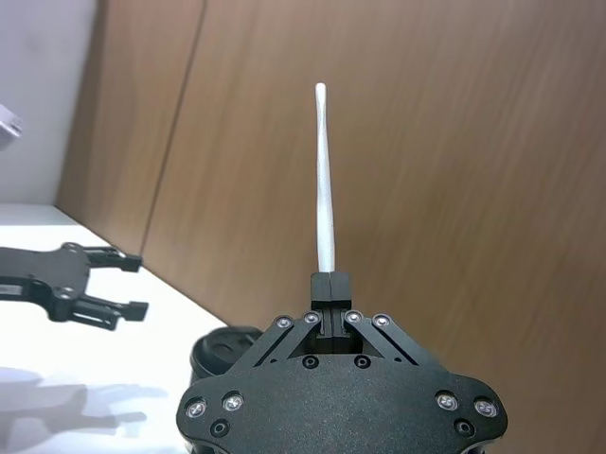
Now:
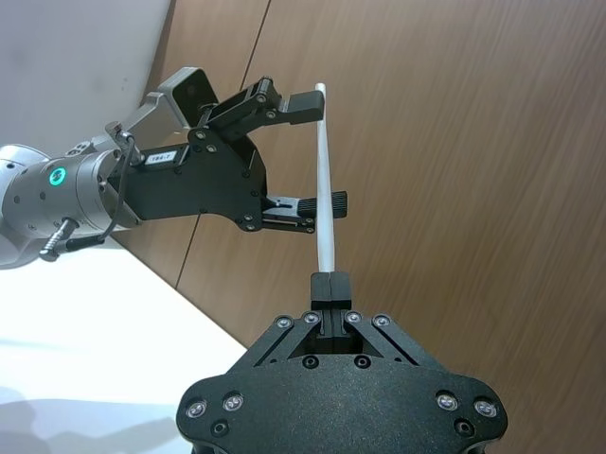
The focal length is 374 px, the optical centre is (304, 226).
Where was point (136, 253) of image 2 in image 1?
[92, 228]
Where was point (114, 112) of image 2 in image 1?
[55, 74]
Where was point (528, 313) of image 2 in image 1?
[494, 258]
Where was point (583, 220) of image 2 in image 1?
[545, 164]
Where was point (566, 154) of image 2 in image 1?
[529, 99]
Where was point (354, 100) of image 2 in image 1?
[316, 51]
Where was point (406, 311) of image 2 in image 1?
[376, 265]
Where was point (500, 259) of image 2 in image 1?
[466, 207]
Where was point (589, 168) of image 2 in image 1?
[551, 112]
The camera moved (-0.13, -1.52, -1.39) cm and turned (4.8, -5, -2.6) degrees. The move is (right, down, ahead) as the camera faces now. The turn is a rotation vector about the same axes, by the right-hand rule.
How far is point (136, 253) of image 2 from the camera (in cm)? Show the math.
Same point in image 1: (92, 228)
Lens distortion: small
Corrected for the turn = (92, 228) rotated by (-4.8, 5, 2.6) degrees = (132, 250)
Disparity in x = 132 - 136 = -4 px, too small to triangulate
Depth by eye ~ 104.2 cm
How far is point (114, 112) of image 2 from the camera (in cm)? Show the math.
Same point in image 1: (55, 74)
Lens distortion: small
Corrected for the turn = (55, 74) rotated by (-4.8, 5, 2.6) degrees = (112, 106)
Disparity in y = 106 - 112 = -6 px, too small to triangulate
Depth by eye ~ 118.6 cm
